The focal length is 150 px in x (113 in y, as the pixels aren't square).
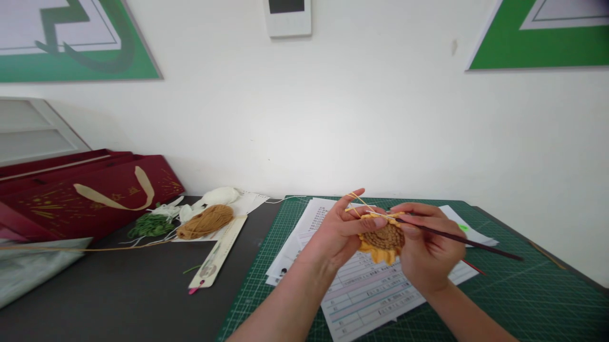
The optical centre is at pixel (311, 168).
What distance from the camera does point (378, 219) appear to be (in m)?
0.203

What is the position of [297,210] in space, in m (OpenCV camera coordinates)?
(-0.044, 0.171, 0.461)

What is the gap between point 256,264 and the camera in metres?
0.298

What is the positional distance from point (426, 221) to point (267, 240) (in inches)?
13.18

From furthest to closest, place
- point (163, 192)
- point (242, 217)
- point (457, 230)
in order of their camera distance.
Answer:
point (163, 192), point (242, 217), point (457, 230)

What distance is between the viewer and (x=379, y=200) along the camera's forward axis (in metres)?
0.511

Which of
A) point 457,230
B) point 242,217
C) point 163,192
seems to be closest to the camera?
point 457,230

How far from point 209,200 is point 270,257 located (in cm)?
30.1

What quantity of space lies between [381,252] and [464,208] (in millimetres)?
452

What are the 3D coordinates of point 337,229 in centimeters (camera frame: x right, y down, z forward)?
(3.3, 10.8, 19.9)

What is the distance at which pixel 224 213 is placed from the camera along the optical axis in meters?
0.403

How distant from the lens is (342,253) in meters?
0.201

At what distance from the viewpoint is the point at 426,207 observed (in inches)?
7.56

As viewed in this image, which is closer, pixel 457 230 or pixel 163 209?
pixel 457 230

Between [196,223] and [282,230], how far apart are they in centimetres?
20.2

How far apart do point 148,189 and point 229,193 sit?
0.227 metres

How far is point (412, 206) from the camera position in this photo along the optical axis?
19.4 cm

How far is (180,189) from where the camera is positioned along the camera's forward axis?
0.567 meters

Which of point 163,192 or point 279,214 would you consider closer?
point 279,214

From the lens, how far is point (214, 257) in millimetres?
317

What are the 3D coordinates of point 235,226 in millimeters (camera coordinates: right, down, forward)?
(-201, 203, 395)

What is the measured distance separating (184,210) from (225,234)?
195 millimetres
